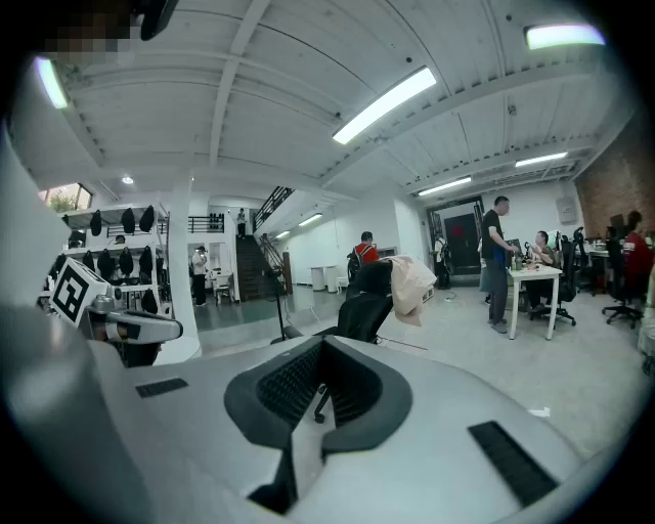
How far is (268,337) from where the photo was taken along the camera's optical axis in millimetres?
2345

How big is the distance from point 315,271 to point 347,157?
335.0cm

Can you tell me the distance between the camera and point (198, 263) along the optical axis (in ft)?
11.278

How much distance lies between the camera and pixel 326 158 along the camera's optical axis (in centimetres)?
248.8

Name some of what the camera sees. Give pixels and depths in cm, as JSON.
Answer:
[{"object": "chair", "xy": [363, 306], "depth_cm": 71.1}]

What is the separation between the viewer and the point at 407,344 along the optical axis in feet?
5.600

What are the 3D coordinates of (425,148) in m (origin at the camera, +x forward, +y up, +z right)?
(2.155, 2.003, 1.773)

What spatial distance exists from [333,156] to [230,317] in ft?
11.337

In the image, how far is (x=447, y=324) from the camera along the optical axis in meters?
1.940

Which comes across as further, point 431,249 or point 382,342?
point 431,249

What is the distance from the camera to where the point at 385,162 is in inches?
104.80

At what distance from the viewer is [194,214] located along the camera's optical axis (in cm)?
614.5

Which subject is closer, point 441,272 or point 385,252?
point 385,252

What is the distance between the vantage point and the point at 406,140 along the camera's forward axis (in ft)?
6.584

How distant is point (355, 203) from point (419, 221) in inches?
78.57

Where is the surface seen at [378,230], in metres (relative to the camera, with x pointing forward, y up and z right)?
(3.612, 0.707, 1.244)

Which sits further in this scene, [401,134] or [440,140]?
[440,140]

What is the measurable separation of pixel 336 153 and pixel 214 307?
4238 mm
